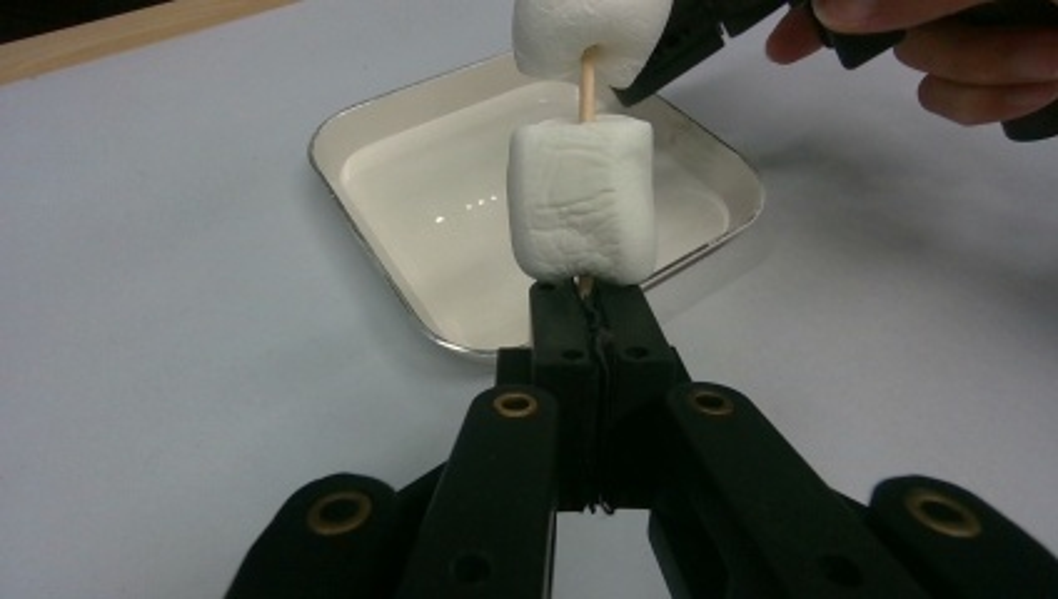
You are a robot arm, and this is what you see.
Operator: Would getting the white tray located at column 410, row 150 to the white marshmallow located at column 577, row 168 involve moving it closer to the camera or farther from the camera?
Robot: Closer.
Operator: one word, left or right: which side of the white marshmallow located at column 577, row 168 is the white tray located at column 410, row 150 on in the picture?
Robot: Left.
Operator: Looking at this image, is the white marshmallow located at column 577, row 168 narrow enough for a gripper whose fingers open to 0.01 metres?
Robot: No.
